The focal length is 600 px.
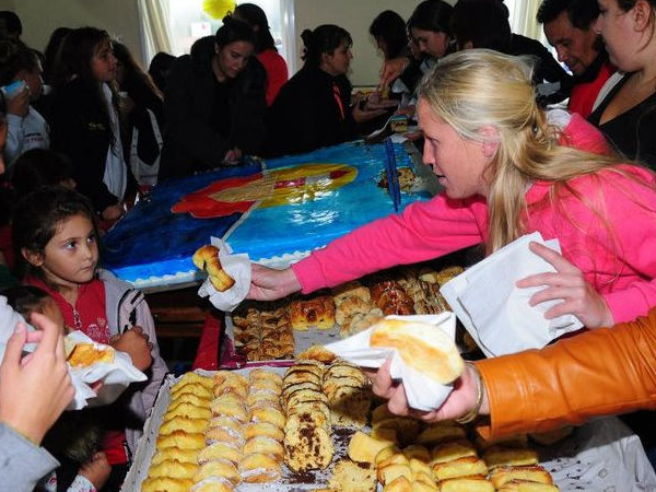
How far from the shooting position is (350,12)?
1125 cm

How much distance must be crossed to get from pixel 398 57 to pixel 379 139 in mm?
2252

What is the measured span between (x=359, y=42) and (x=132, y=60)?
558 centimetres

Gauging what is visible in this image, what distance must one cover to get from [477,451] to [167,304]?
2.13m

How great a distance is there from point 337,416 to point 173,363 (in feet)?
8.04

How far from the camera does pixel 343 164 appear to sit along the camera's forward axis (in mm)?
5050

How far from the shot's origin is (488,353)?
5.94 feet

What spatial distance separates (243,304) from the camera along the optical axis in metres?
3.31

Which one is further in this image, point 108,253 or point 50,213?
point 108,253

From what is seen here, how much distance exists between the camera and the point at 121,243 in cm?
366

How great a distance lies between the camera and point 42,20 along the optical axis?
1095 cm

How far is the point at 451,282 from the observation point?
1.87 metres

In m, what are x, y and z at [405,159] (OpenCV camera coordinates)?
(0.63, -0.71, 4.90)

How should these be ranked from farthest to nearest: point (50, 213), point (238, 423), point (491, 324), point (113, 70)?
1. point (113, 70)
2. point (50, 213)
3. point (238, 423)
4. point (491, 324)

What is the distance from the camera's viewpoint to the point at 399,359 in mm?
1363

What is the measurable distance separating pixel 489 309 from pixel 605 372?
40 centimetres

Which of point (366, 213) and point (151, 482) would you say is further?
point (366, 213)

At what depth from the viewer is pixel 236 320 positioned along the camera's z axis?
10.5 feet

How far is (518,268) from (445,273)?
1.64 meters

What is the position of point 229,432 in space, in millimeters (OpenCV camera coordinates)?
(-365, 689, 2227)

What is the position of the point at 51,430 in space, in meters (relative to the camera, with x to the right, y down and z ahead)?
(-1.08, 0.72, 2.38)

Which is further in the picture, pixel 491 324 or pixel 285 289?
pixel 285 289

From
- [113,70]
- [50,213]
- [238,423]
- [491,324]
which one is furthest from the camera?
[113,70]
